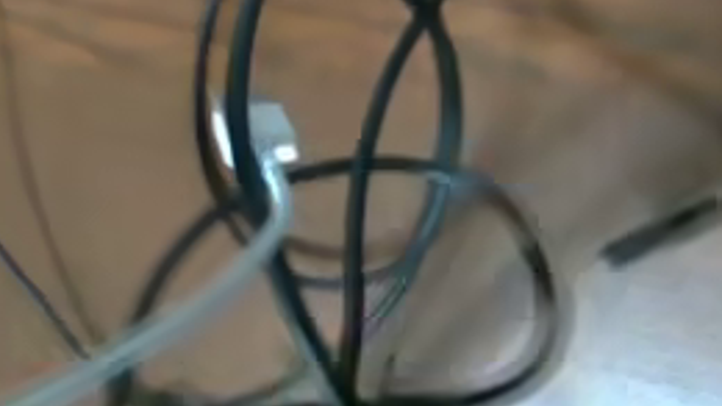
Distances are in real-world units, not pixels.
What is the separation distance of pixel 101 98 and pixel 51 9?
0.179 feet

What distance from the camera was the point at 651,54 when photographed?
27.5 cm

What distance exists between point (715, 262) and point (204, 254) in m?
0.192

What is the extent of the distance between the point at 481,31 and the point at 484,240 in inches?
2.71

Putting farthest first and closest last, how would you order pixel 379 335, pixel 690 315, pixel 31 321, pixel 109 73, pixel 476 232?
1. pixel 31 321
2. pixel 109 73
3. pixel 379 335
4. pixel 476 232
5. pixel 690 315

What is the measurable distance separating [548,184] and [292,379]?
4.88 inches

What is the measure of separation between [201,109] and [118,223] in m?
0.070

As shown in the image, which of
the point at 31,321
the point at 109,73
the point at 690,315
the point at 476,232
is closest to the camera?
the point at 690,315

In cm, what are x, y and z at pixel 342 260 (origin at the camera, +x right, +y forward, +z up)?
(-0.7, 33.4, -2.1)

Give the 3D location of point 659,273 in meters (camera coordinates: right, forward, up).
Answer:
(0.087, 0.278, -0.020)

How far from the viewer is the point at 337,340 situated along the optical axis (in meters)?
0.337

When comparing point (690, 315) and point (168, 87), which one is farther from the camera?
point (168, 87)

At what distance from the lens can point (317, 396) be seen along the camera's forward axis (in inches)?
13.44

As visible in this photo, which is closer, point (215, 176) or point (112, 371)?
point (215, 176)

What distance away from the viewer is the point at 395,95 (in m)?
0.319

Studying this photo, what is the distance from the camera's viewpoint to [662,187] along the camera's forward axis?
27.6 cm

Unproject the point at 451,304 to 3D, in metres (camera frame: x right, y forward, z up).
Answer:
(0.030, 0.313, -0.034)

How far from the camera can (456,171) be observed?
1.014 feet

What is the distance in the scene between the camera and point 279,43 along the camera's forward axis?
1.125 ft

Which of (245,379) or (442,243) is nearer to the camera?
(442,243)

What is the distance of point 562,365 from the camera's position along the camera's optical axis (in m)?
0.295

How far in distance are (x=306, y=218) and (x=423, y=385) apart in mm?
74

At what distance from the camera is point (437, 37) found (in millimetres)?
309
